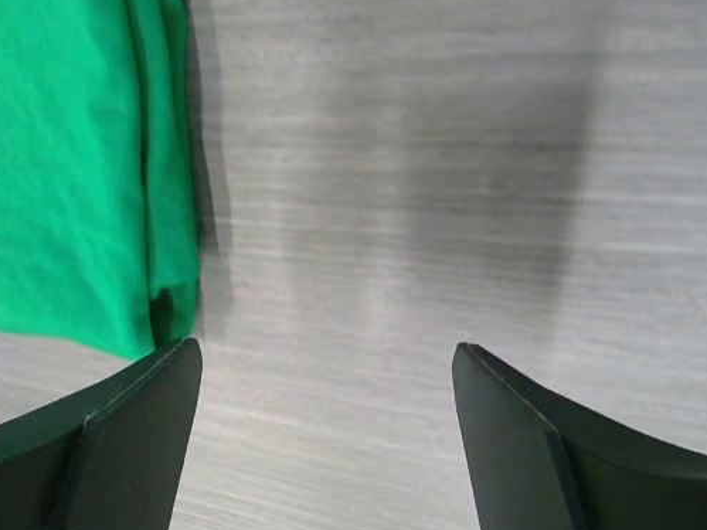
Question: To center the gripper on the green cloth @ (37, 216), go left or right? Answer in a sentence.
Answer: The green cloth @ (37, 216) is positioned to the gripper's left.

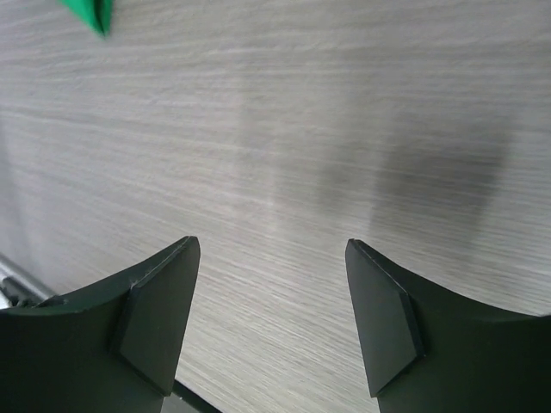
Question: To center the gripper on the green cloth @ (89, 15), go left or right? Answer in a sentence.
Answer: The green cloth @ (89, 15) is positioned to the gripper's left.

